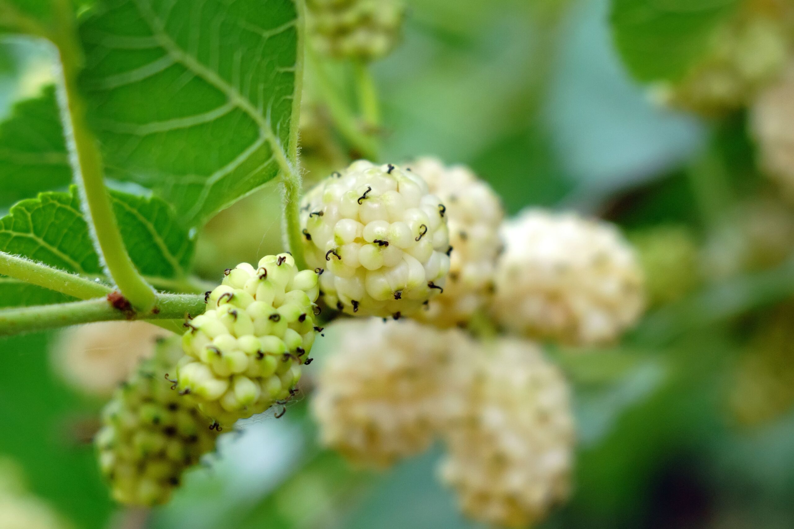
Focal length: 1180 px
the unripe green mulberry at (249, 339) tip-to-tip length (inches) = 0.6
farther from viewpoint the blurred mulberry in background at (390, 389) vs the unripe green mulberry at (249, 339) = blurred mulberry in background
